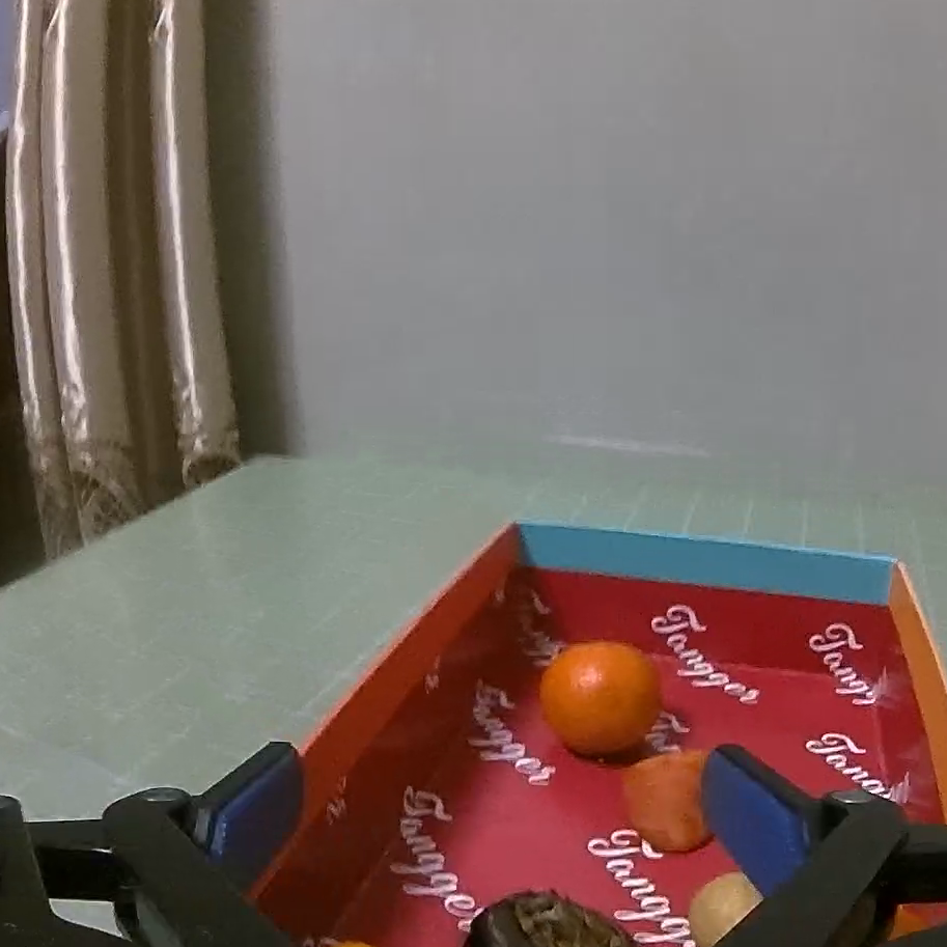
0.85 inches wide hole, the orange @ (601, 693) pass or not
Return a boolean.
false
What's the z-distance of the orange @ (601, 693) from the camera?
about 10.2 inches
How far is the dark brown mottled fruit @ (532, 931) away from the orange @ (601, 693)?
about 4.2 inches
